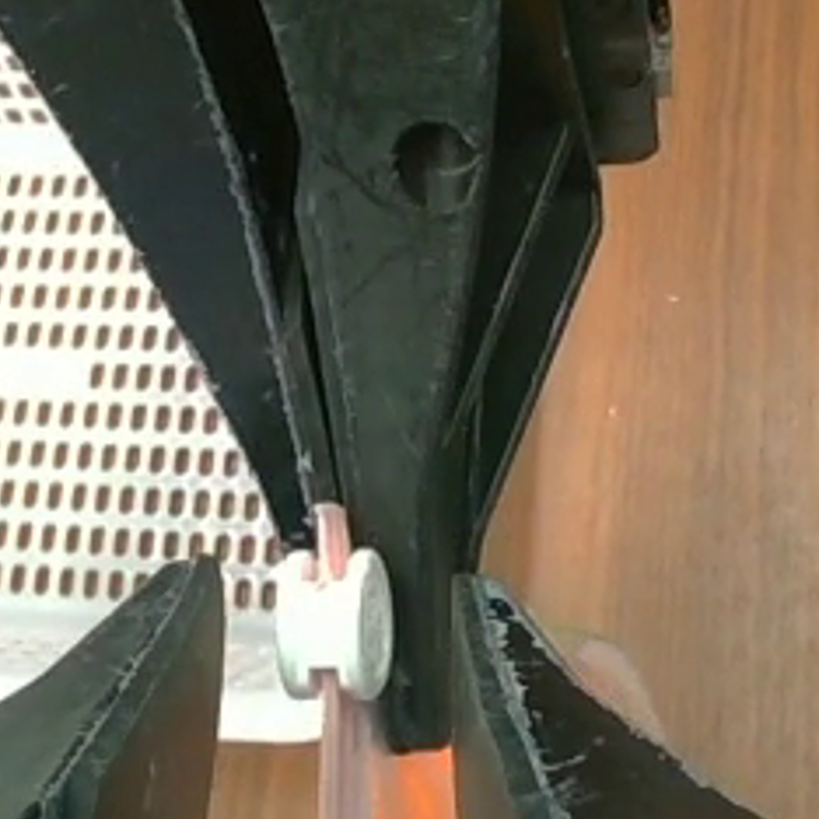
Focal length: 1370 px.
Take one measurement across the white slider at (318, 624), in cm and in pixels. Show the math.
Real size ≈ 1.3 cm
Edge pixels: (278, 624), (390, 624)
Apparent size = 390 − 278 = 112 px
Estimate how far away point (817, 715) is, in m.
0.457
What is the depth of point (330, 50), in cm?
12.3
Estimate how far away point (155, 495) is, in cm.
51.1
